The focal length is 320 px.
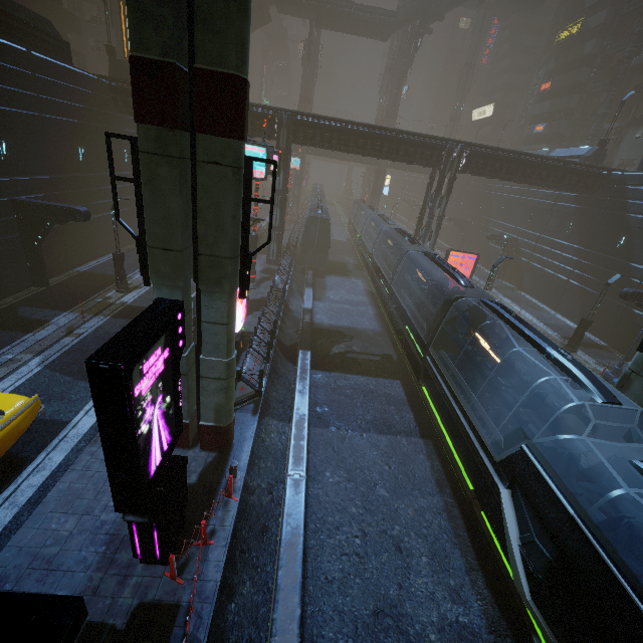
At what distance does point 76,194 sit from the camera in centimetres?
2141

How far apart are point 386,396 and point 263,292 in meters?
11.8

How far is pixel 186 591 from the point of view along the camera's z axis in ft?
23.6

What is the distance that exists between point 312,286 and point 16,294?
18747mm

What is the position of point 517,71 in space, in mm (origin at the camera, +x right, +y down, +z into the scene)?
(38966, -49530, 63781)

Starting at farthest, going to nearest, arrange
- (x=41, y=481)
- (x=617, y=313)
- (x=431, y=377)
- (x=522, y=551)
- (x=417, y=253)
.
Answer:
(x=617, y=313)
(x=417, y=253)
(x=431, y=377)
(x=41, y=481)
(x=522, y=551)

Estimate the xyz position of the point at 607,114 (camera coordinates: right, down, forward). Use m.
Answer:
(35.67, -25.89, 40.12)

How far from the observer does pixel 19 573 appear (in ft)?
23.1

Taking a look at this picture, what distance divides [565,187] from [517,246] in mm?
9972

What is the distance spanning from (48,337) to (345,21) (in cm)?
5912

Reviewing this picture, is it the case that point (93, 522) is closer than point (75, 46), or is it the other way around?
point (93, 522)

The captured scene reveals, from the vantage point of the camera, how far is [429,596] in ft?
28.8

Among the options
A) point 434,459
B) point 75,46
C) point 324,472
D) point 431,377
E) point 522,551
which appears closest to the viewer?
point 522,551

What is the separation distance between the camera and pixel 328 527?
10016mm

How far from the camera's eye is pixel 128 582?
718cm

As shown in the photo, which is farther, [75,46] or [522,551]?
[75,46]

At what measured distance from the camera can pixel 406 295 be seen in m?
19.5

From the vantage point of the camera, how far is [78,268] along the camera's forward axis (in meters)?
22.3

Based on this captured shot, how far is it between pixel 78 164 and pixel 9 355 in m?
14.8

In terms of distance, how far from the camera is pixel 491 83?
70.0 meters

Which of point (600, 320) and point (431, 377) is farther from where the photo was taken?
point (600, 320)

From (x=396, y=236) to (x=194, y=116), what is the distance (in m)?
24.3

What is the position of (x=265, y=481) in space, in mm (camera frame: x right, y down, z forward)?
(-1870, 5374, 10781)
